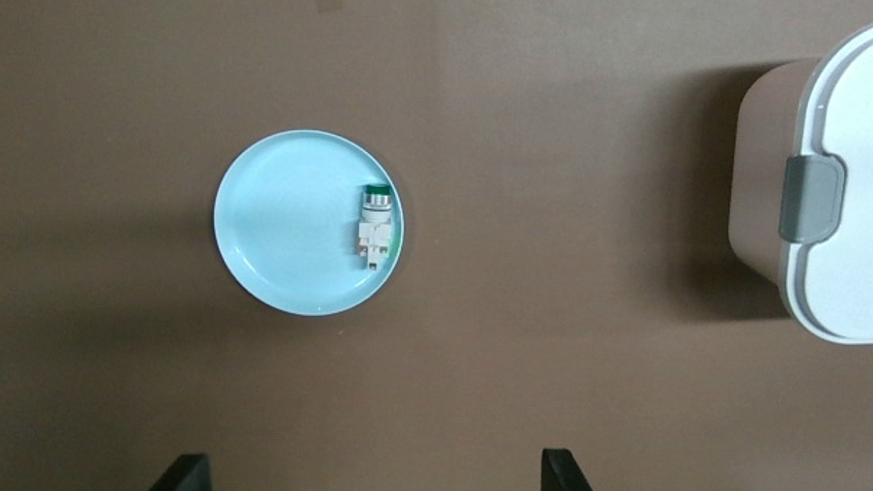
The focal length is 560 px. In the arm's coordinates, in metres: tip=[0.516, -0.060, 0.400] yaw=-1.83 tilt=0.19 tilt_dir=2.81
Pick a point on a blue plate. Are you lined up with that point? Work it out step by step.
Blue plate: pixel (288, 196)
Where the gripper would land: (408, 203)
Offset right in the picture ~ -0.118 m
Offset up in the picture ~ 0.010 m
Picture right, in the arm's axes = (cos(yaw), sin(yaw)) = (cos(-1.83), sin(-1.83)) = (-0.256, -0.967)
Picture up, in the arm's axes = (-sin(yaw), cos(yaw)) = (0.967, -0.256)
Move = offset right * picture right + offset up * picture up = -0.118 * (-0.256, -0.967) + 0.010 * (0.967, -0.256) = (0.040, 0.112) m
Goal = tip + move = (0.516, -0.060) + (0.040, 0.112) = (0.556, 0.052) m
Distance to move = sqrt(0.040**2 + 0.112**2) = 0.119 m
Lined up (within 0.02 m)? 0.119 >= 0.02, so no
